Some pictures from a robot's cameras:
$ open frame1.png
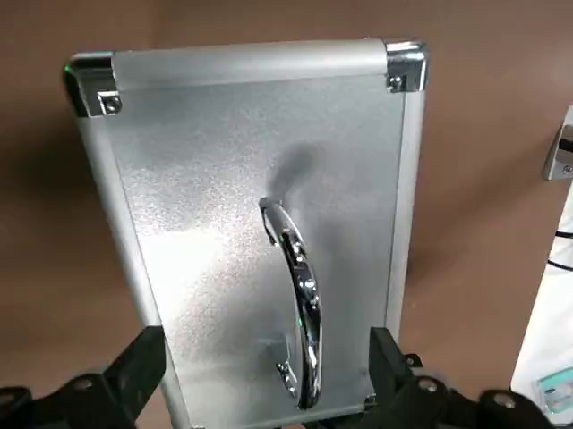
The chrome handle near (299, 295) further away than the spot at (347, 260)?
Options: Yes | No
No
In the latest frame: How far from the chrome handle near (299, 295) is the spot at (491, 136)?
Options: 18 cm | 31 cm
31 cm
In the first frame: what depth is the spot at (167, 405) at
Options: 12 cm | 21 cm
21 cm
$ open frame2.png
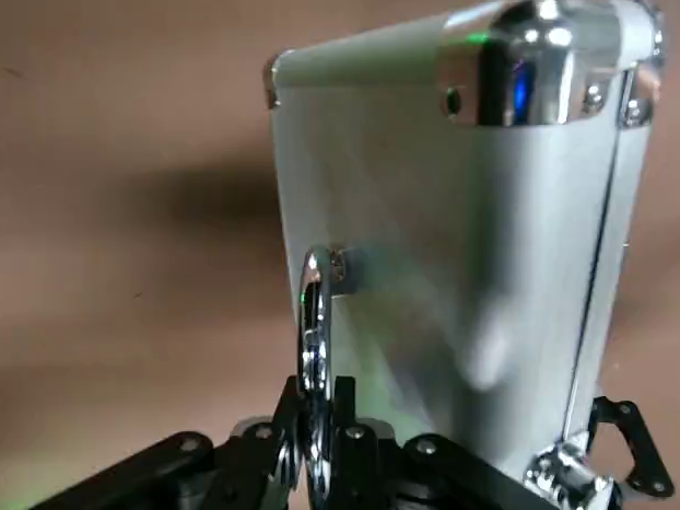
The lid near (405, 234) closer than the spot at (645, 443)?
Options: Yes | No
Yes
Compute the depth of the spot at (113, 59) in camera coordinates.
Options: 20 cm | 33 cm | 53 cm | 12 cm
33 cm
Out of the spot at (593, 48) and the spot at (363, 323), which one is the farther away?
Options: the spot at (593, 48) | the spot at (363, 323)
the spot at (363, 323)
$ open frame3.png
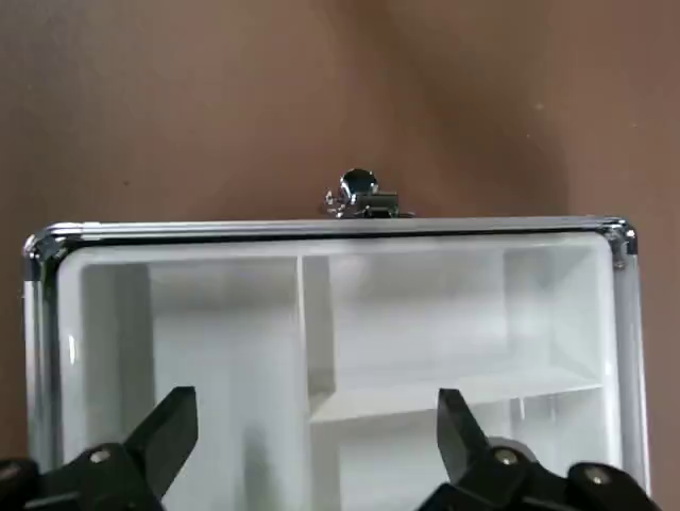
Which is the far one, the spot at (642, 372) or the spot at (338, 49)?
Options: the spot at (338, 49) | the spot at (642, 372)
the spot at (338, 49)
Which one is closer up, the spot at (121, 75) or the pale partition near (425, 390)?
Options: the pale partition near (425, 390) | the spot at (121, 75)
the pale partition near (425, 390)
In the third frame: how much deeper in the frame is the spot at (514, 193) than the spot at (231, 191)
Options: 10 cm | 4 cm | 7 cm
4 cm
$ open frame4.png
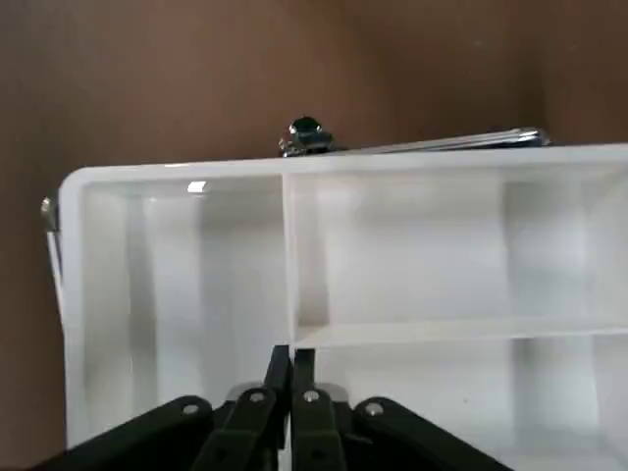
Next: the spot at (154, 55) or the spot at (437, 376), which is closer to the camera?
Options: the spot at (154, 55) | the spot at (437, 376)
the spot at (437, 376)
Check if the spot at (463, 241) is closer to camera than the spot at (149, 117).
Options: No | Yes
Yes
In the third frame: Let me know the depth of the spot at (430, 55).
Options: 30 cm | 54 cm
30 cm
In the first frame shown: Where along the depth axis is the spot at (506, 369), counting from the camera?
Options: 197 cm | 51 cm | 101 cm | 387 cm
51 cm
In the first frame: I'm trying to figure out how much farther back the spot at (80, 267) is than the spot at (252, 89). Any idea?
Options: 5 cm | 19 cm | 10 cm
19 cm
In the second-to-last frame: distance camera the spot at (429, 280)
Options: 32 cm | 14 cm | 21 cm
21 cm
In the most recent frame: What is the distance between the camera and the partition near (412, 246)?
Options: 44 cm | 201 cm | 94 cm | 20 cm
20 cm
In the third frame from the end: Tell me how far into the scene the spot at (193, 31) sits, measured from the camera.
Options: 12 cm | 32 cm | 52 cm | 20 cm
32 cm
